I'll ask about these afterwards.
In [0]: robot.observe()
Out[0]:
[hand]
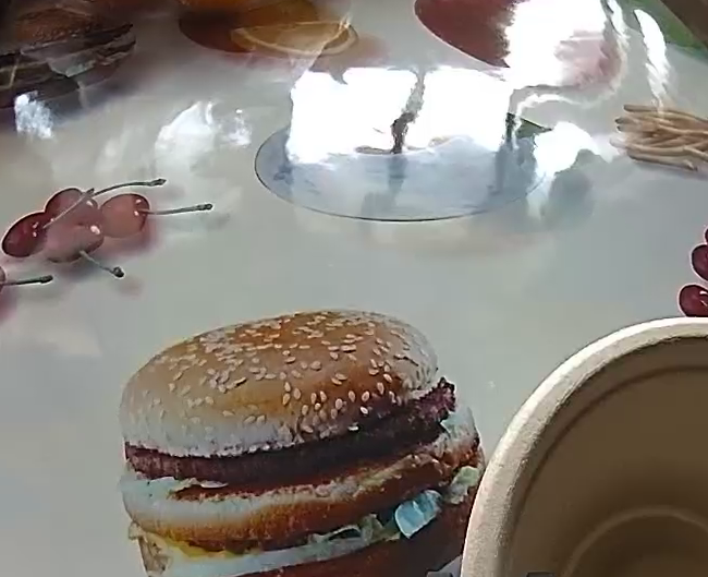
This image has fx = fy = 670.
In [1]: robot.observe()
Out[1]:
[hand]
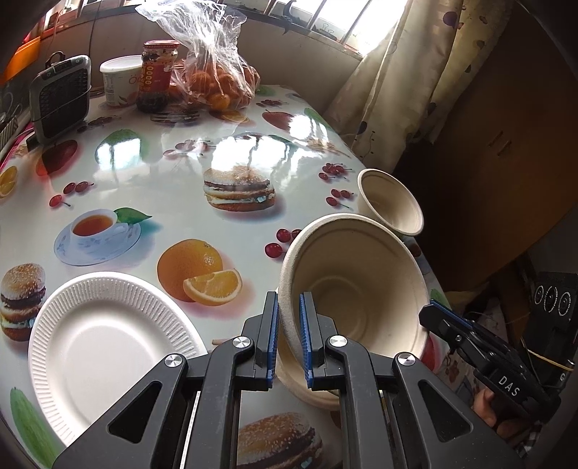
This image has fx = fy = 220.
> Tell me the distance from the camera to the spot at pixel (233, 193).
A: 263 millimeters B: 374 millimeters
A: 263 millimeters
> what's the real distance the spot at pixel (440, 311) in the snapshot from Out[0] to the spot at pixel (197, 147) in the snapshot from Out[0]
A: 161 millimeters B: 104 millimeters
B: 104 millimeters
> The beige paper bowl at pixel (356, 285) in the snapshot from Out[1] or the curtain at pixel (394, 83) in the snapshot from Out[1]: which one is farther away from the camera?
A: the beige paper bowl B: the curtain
B: the curtain
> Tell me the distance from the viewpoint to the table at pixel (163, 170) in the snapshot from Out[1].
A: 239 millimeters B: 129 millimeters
A: 239 millimeters
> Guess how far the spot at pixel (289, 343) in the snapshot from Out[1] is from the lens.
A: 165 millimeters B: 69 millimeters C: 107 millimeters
C: 107 millimeters
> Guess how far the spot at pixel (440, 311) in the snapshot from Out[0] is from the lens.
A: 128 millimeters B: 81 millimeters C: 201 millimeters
C: 201 millimeters
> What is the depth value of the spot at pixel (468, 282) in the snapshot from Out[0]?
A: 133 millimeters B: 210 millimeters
B: 210 millimeters
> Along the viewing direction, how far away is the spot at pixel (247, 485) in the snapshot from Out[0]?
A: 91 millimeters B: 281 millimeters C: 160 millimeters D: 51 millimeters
C: 160 millimeters
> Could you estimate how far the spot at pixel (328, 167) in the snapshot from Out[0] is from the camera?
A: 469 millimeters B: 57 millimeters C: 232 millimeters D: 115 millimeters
C: 232 millimeters
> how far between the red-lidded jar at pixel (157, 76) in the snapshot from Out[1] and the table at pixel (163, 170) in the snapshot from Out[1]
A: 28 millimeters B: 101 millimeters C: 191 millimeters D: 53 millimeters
C: 191 millimeters
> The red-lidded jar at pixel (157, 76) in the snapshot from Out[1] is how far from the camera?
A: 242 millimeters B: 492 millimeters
A: 242 millimeters
